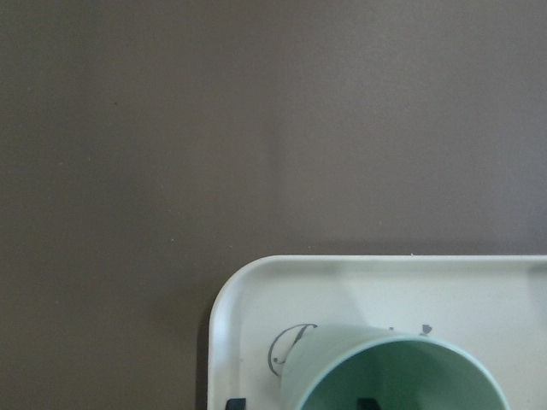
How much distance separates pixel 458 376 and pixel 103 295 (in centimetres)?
18.3

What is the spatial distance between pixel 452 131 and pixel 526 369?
138 millimetres

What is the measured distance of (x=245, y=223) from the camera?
0.688 feet

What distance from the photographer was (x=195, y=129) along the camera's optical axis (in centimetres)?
21.2

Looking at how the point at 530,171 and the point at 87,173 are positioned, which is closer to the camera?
the point at 87,173

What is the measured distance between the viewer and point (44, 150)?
0.20 m

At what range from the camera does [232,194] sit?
0.21m

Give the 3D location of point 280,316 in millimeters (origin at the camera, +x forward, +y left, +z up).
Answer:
(205, -4, -56)

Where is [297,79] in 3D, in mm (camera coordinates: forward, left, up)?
(221, -13, 71)

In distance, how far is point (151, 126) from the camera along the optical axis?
8.26 inches

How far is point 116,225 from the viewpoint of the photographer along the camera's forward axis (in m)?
0.20

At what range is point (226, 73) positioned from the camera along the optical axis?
8.55 inches

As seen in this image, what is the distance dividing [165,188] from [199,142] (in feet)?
0.10

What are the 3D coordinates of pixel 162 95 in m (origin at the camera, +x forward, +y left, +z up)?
(0.212, 0.059, 0.060)

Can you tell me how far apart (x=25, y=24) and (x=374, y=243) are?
0.22 metres

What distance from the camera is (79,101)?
207 mm

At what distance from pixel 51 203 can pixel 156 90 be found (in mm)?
79

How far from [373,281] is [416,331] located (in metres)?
0.04

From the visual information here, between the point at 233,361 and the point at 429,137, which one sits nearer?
the point at 233,361

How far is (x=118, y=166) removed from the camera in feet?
0.68

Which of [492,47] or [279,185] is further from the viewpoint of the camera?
[492,47]
